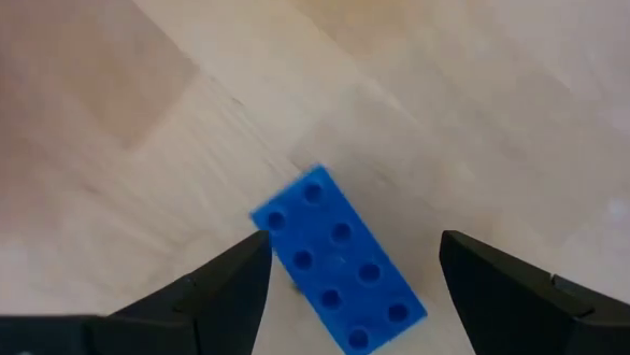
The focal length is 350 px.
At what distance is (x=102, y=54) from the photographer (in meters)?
0.16

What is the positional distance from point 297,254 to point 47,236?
0.12m

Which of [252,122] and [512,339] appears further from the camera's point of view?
[252,122]

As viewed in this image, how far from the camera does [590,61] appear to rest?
0.432 ft

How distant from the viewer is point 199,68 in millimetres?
152

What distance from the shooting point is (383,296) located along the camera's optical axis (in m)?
0.12

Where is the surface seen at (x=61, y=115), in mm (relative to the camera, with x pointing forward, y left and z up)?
(159, 115, 28)

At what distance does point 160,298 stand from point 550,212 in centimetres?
13.6

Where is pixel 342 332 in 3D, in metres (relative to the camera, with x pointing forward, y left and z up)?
(0.116, -0.009, -0.052)

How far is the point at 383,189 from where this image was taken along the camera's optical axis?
139 millimetres

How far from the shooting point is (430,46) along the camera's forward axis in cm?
14.0

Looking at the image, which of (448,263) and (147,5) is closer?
(448,263)

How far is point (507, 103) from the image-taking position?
5.30 inches

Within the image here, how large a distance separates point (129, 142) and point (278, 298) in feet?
0.31

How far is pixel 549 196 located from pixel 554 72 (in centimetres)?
4.8

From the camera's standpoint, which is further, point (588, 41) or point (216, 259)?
point (588, 41)

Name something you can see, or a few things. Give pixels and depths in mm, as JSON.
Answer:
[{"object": "blue block", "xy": [337, 263], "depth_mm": 117}]

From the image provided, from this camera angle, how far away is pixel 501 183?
5.23 inches
